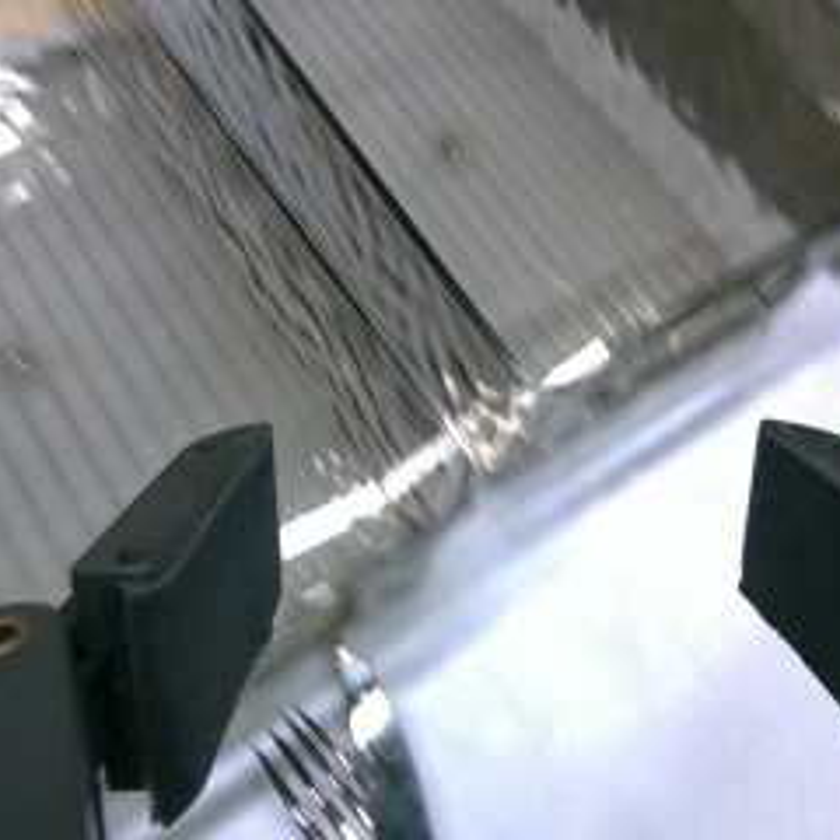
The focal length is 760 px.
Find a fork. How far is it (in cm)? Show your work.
Position in the image: (323, 796)
Edge pixels: (283, 804), (352, 762)
Span in pixels = sqrt((352 - 283)^2 + (804 - 762)^2) = 81 px
Real span ≈ 2.0 cm
Depth = focal length * real span / span in pixels = 760 * 2.0 / 81 = 18.8 cm
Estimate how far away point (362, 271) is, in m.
0.196
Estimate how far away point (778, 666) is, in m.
0.238
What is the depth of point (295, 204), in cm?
21.0
